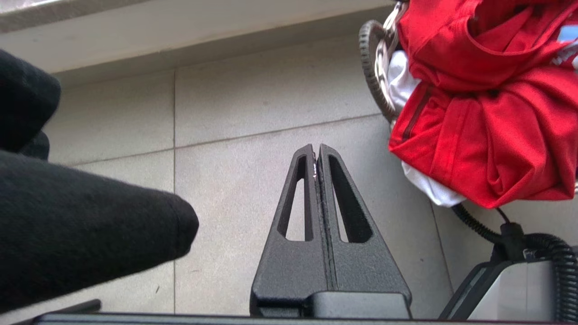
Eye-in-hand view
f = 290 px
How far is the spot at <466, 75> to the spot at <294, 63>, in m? 0.543 metres
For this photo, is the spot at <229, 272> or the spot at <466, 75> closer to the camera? The spot at <466, 75>
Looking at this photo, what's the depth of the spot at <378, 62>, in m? 0.394 metres
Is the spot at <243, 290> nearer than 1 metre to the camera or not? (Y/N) Y
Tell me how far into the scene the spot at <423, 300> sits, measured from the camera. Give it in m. 0.601 metres
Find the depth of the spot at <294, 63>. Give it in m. 0.795 metres
